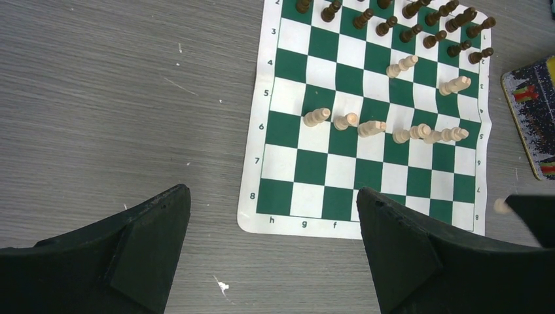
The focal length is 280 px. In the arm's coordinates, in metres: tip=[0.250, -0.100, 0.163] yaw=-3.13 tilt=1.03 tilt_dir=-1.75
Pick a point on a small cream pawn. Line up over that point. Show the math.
Small cream pawn: pixel (315, 117)
Where the gripper would land: (231, 194)
Offset right in the picture ~ 0.080 m
Offset up in the picture ~ 0.079 m
Picture right, in the arm's axes = (cos(yaw), sin(yaw)) = (cos(-3.13), sin(-3.13)) = (-1.000, -0.012)
Picture up, in the arm's axes = (-sin(yaw), cos(yaw)) = (0.012, -1.000)
Move = offset right * picture right + offset up * picture up = 0.080 * (-1.000, -0.012) + 0.079 * (0.012, -1.000) = (-0.079, -0.080) m
Target = tip + move = (0.250, -0.100) + (-0.079, -0.080) = (0.171, -0.180) m
Distance to move = sqrt((-0.079)**2 + (-0.080)**2) = 0.112 m
Lined up before the move (within 0.02 m)? 0.112 >= 0.02, so no
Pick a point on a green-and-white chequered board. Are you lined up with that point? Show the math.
Green-and-white chequered board: pixel (324, 60)
Where the gripper would land: (231, 194)
Offset right in the picture ~ 0.105 m
Offset up in the picture ~ 0.156 m
Picture right, in the arm's axes = (cos(yaw), sin(yaw)) = (cos(-3.13), sin(-3.13)) = (-1.000, -0.012)
Picture up, in the arm's axes = (-sin(yaw), cos(yaw)) = (0.012, -1.000)
Move = offset right * picture right + offset up * picture up = 0.105 * (-1.000, -0.012) + 0.156 * (0.012, -1.000) = (-0.103, -0.157) m
Target = tip + move = (0.250, -0.100) + (-0.103, -0.157) = (0.147, -0.257) m
Distance to move = sqrt((-0.103)**2 + (-0.157)**2) = 0.188 m
Lined up (within 0.02 m)? 0.188 >= 0.02, so no
